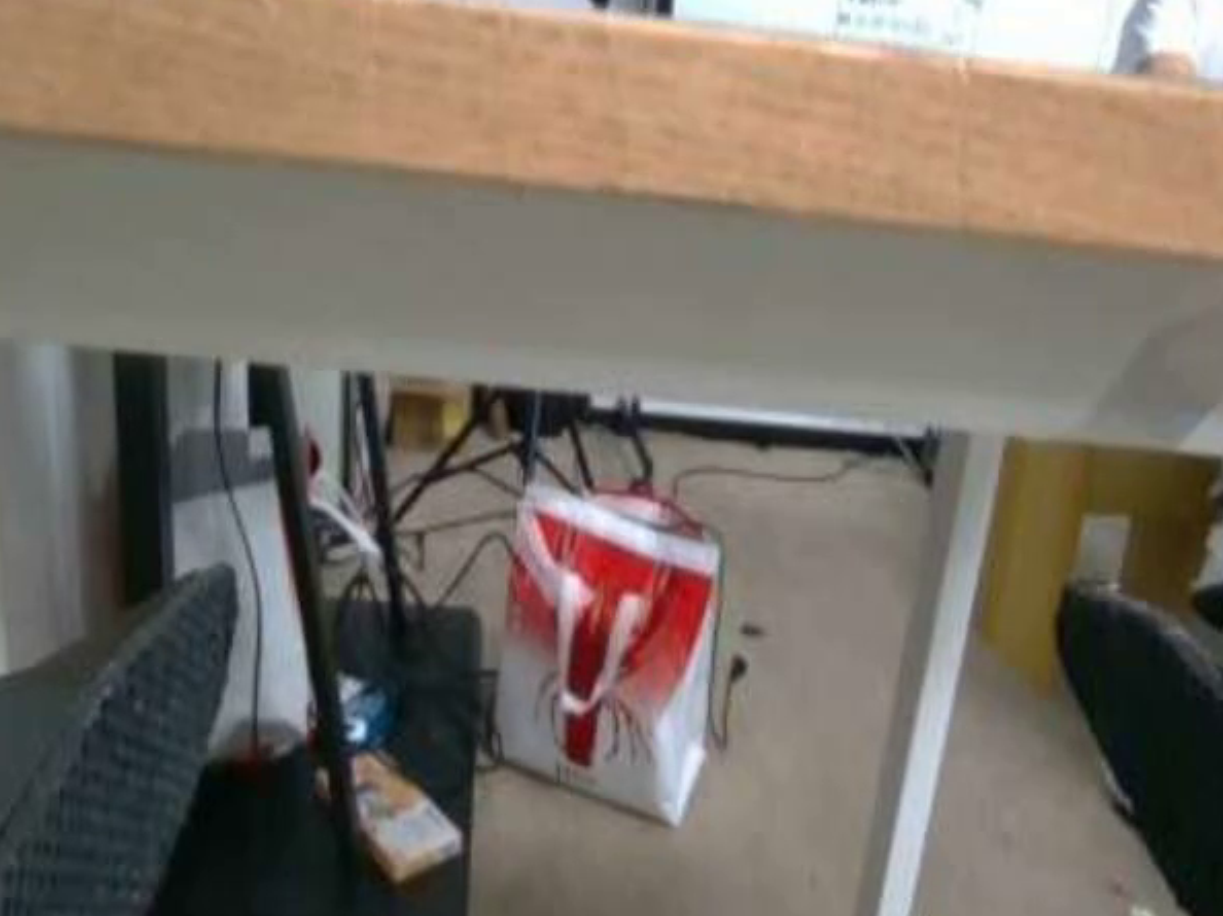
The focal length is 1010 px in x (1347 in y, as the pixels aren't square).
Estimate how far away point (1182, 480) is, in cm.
176.4
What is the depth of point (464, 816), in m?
1.219
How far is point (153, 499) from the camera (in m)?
0.987
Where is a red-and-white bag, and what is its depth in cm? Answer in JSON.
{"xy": [612, 610], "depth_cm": 133.1}
